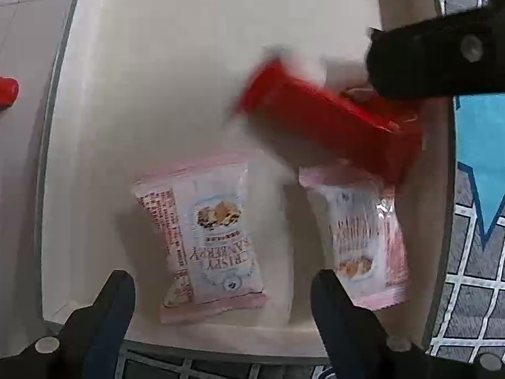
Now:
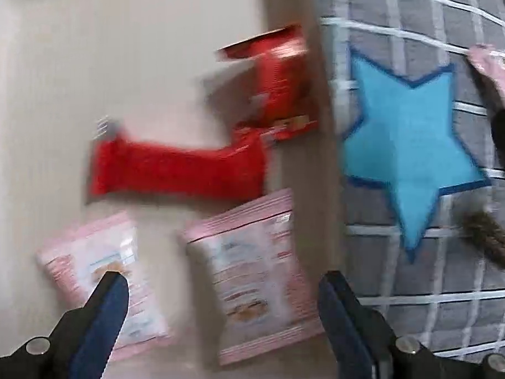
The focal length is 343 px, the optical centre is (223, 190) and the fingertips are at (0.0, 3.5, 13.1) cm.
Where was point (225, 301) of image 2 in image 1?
[338, 253]
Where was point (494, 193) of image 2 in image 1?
out of view
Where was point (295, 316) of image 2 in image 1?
[389, 279]
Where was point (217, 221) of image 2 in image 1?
[338, 172]
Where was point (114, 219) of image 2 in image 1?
[231, 158]
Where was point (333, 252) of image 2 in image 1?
[430, 221]
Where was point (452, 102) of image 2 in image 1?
out of view
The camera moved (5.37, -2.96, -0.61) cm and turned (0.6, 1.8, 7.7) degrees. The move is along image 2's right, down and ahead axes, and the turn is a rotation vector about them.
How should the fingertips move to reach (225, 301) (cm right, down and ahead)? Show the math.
Same point in image 1: (338, 253)
Lens distortion: small
Corrected for the turn = (338, 253) rotated by (-0.6, -1.8, -7.7) degrees = (334, 241)
Shift in x = 334 - 225 = 109 px
Pixels from centre = 334 - 223 = 111 px
Depth = (focal length · move right - pixels from centre · move ahead) / shift = (343 · 5.37 - 111 · (-0.61)) / 109 = (1841.91 - (-67.71)) / 109 = 1909.62 / 109 = 17.5 cm
Right of the camera ≈ 0.1 cm
Down from the camera ≈ 5.9 cm
Offset = (right, down, depth) - fingertips = (0.1, 5.9, 17.5) - (0.0, 3.5, 13.1) = (0.1, 2.4, 4.4) cm
Would the fingertips close on that exact spot? no
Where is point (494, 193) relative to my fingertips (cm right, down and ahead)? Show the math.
Same point in image 1: out of view, so can't triangulate
Estimated depth ≈ 19.1 cm
Right of the camera ≈ 19.7 cm
Down from the camera ≈ 0.2 cm
Offset = (right, down, depth) - fingertips = (19.7, 0.2, 19.1) - (0.0, 3.5, 13.1) = (19.7, -3.3, 6.0) cm
Would the fingertips close on that exact spot? no
